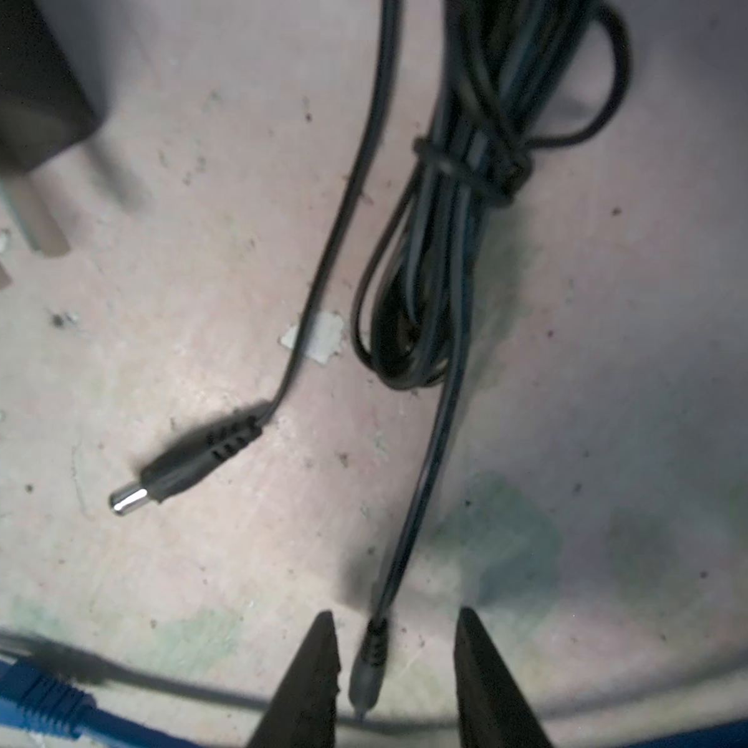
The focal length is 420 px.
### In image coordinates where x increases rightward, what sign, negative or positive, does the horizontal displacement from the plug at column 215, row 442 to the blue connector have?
negative

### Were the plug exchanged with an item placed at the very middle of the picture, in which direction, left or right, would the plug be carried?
right

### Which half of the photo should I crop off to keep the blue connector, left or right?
right

